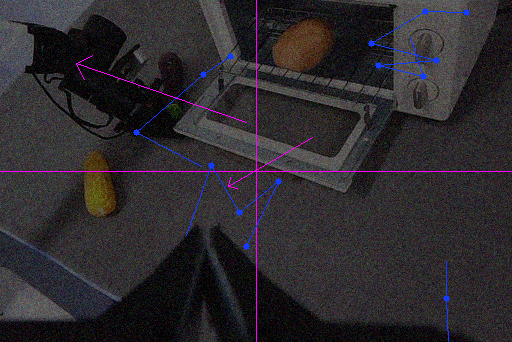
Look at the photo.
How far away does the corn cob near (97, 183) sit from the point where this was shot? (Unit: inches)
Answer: 26.9
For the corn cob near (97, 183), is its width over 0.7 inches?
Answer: Yes.
